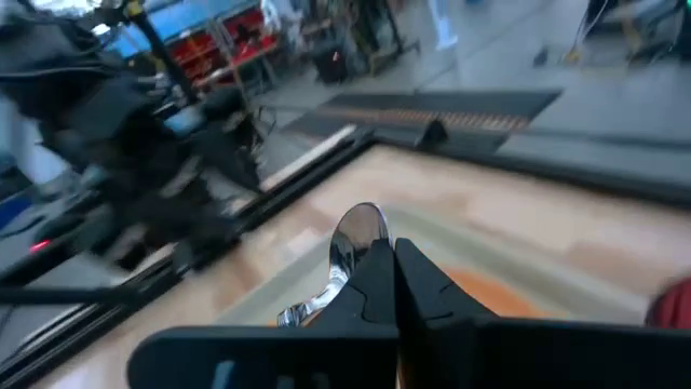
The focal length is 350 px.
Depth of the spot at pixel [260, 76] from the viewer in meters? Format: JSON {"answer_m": 5.26}
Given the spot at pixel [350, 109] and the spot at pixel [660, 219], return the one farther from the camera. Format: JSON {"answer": "spot at pixel [350, 109]"}
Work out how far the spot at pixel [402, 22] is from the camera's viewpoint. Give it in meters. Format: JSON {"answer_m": 5.04}
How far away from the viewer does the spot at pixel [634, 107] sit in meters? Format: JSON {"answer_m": 1.98}
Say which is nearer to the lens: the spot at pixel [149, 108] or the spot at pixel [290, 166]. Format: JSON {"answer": "spot at pixel [149, 108]"}
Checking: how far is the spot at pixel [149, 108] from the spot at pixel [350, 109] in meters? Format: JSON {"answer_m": 3.71}
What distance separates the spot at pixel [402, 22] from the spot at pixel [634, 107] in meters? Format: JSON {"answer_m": 3.76}
